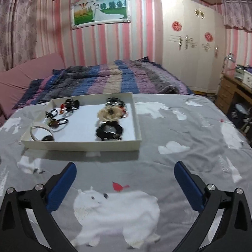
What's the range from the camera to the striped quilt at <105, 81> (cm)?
127.0 cm

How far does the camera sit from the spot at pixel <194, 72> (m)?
2.036 m

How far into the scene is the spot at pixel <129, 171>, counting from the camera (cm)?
22.5 cm

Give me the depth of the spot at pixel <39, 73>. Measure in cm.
155.4 cm

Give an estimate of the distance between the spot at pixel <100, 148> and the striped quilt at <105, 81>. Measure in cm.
116.8 cm

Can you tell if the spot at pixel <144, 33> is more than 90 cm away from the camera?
Yes

